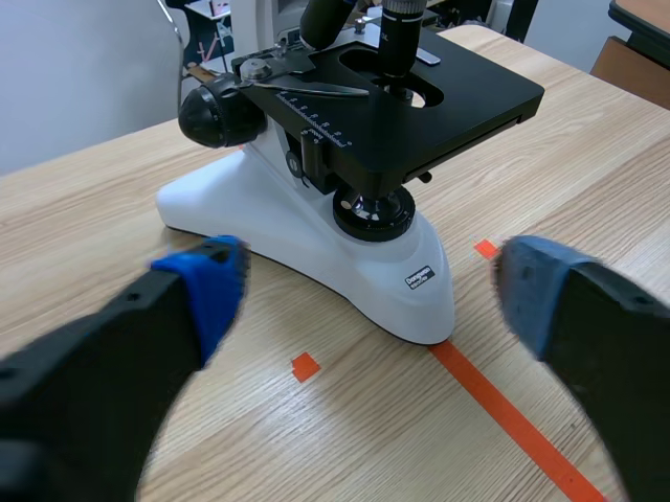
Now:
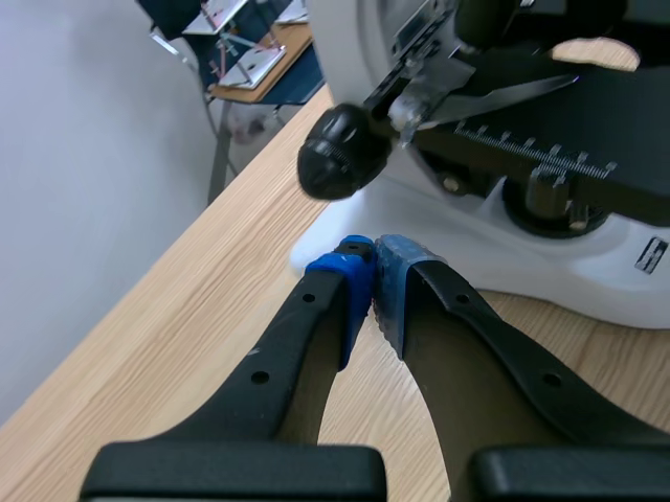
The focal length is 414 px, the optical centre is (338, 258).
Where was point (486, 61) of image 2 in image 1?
[327, 66]
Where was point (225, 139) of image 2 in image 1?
hidden
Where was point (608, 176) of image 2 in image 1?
[344, 148]
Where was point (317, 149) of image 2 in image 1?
[204, 97]
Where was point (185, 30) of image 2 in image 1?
[187, 5]
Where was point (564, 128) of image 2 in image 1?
[340, 116]
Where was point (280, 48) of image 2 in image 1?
hidden
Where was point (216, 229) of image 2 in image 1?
[114, 157]
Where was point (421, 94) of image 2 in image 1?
[269, 64]
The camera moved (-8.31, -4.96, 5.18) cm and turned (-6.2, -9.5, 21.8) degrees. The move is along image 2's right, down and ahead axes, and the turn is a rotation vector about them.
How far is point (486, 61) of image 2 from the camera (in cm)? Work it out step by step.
In image 1: (327, 66)
Lens distortion: small
Corrected for the turn = (327, 66) rotated by (6.2, 9.5, -21.8) degrees = (312, 17)
Disparity in x = 312 − 486 = -174 px
Pixels from centre = 312 − 338 = -26 px
Depth = (focal length × move right − pixels from centre × move ahead) / disparity = (414 × (-8.31) − (-26) × 5.18) / (-174) = (-3440.34 − (-134.68)) / (-174) = -3305.66 / (-174) = 19.0 cm
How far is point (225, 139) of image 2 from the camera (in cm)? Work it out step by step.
In image 1: hidden, so can't triangulate
Depth ≈ 176.1 cm
